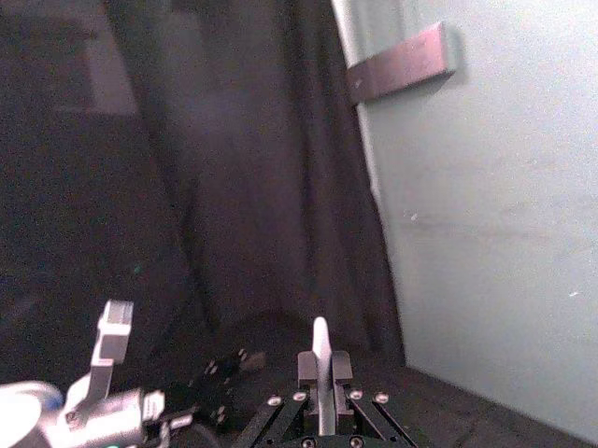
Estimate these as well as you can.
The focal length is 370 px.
Find the depth of the point @ (320, 360).
6.0 in
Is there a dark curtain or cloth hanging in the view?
Yes, there is.
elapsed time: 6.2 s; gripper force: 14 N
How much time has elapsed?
The elapsed time is 6.2 s.
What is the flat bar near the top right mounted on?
The bar is mounted on the pale wall.
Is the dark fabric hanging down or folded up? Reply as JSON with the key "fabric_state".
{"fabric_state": "hanging down"}
